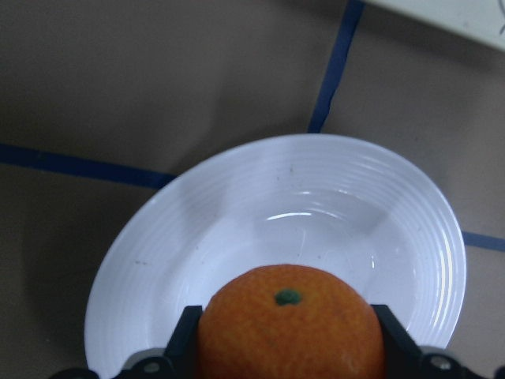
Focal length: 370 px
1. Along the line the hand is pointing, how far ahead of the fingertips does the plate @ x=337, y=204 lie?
5.0 cm.
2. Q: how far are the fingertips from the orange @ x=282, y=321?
4.0 cm.
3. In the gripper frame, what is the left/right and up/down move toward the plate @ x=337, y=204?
Right by 3.3 cm; up by 4.4 cm.
